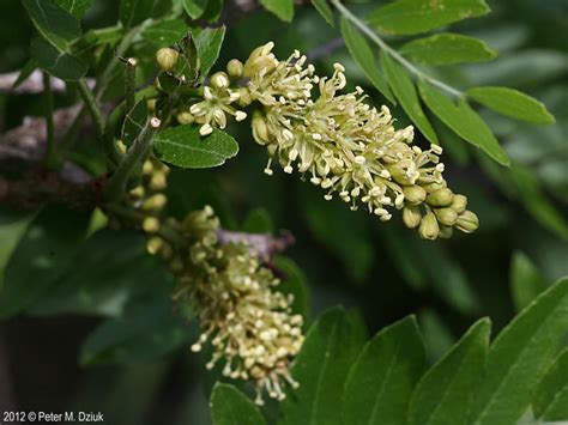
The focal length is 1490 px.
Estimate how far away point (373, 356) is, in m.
0.314
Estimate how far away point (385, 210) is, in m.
0.275
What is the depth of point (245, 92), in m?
0.274
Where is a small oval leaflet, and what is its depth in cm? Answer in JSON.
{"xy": [194, 147], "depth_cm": 27.1}
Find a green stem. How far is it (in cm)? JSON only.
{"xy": [49, 123], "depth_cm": 30.7}
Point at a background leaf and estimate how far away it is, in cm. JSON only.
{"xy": [137, 334], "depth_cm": 37.5}
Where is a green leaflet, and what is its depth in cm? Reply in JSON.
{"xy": [447, 49], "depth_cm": 31.9}
